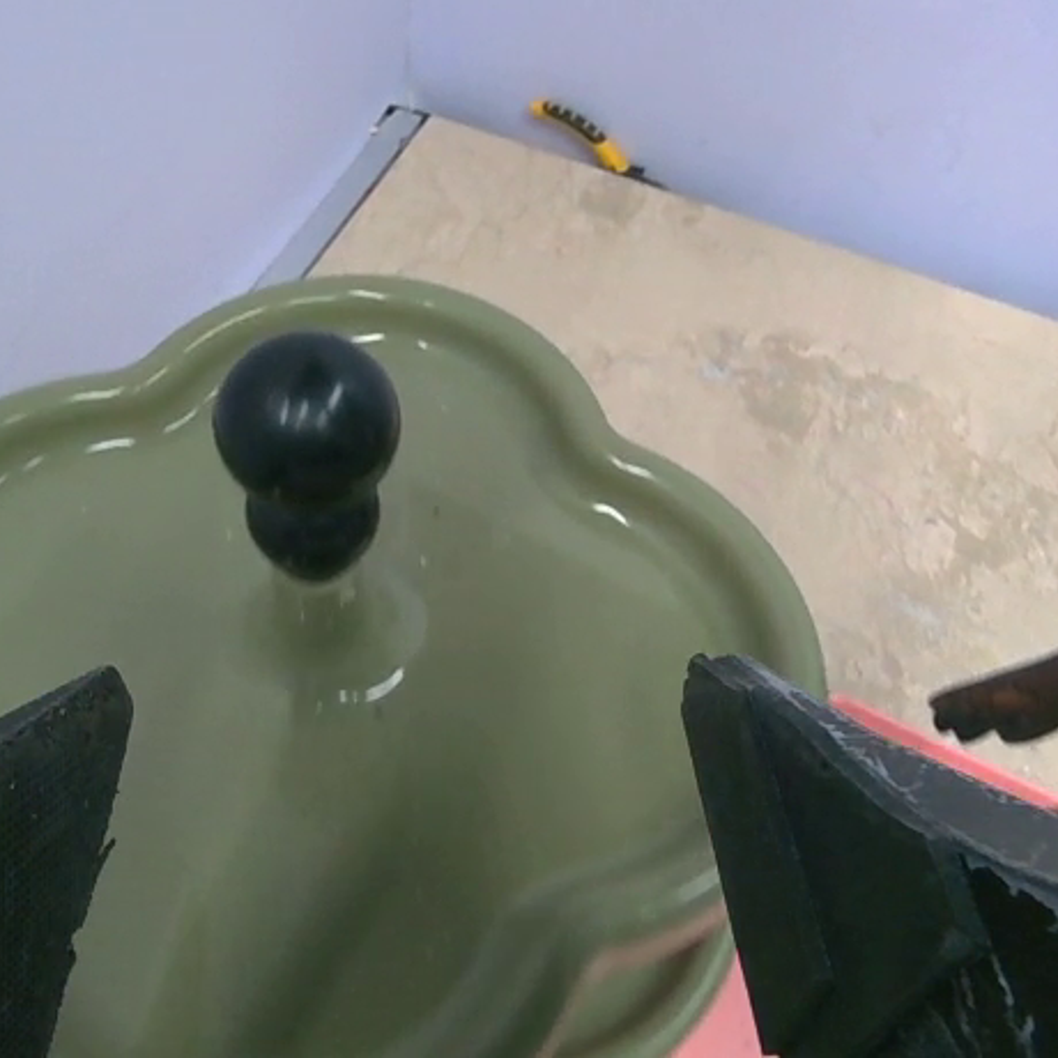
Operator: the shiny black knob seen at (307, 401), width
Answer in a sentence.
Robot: I'd say 0.026 m.
